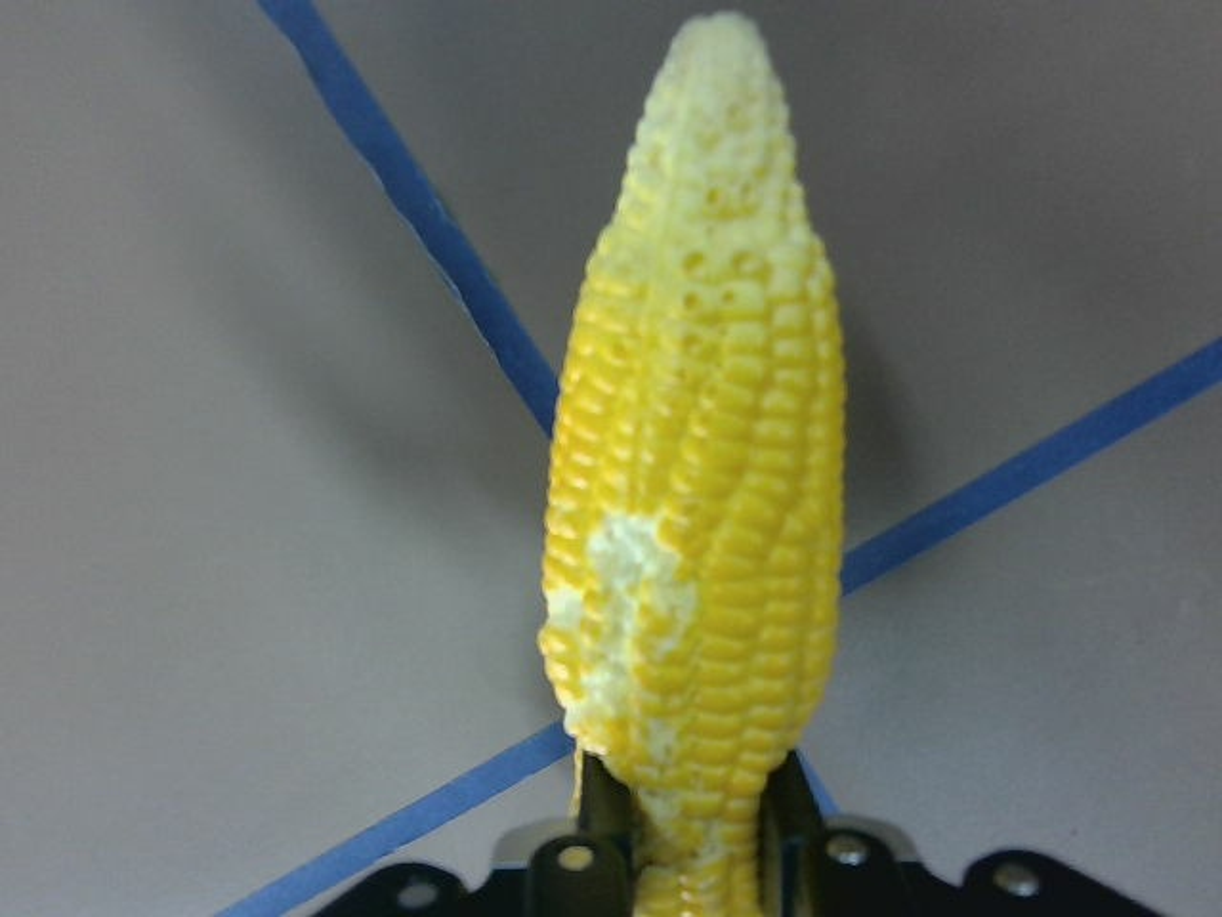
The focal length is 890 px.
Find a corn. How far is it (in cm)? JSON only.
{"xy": [694, 495], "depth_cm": 12.4}
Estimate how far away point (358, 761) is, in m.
0.24
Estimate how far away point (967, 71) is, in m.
0.20
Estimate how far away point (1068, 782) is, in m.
0.24
